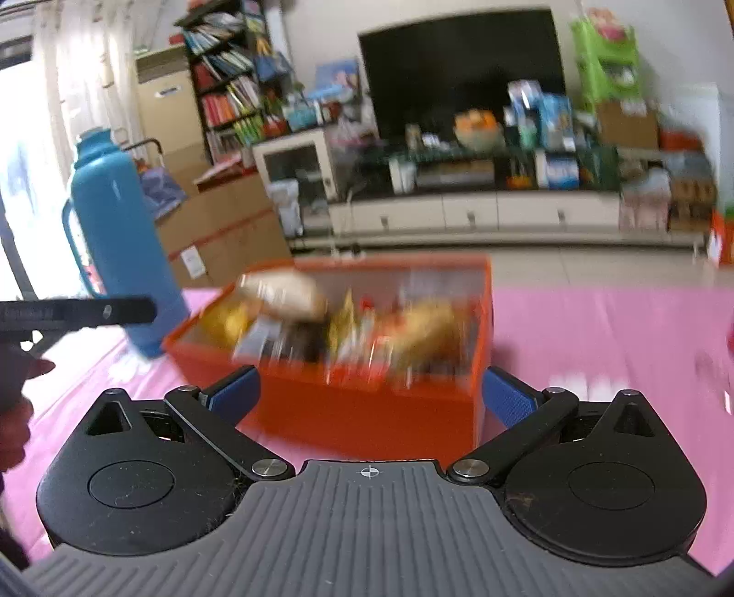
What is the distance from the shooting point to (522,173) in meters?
1.378

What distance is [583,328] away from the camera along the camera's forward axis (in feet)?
1.124

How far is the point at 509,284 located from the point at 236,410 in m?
1.260

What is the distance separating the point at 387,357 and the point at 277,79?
7.389ft

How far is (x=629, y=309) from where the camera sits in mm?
347

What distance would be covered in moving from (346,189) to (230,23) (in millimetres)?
1480

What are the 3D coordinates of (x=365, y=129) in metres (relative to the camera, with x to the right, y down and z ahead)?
(-0.051, -0.847, 1.672)

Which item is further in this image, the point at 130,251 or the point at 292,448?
the point at 130,251

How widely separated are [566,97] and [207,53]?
7.424ft

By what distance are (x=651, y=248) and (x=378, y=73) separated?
1.604m

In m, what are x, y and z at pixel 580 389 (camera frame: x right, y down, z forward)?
(0.194, 0.093, 0.271)

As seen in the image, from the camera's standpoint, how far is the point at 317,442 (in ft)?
0.848

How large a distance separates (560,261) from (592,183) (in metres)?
0.369

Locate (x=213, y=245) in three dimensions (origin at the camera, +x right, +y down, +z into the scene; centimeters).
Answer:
(-73.5, -20.2, 143.0)

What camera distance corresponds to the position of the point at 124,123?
5.591 feet

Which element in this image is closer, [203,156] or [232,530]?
[232,530]

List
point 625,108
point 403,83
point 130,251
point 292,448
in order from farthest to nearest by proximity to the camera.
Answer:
point 403,83, point 625,108, point 130,251, point 292,448

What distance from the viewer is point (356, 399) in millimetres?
207

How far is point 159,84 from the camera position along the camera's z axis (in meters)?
1.774

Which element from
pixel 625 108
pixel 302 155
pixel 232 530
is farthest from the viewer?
pixel 302 155

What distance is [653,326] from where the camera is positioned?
1.013ft

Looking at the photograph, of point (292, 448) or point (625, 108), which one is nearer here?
point (292, 448)

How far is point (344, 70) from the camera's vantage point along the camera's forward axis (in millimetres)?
1834
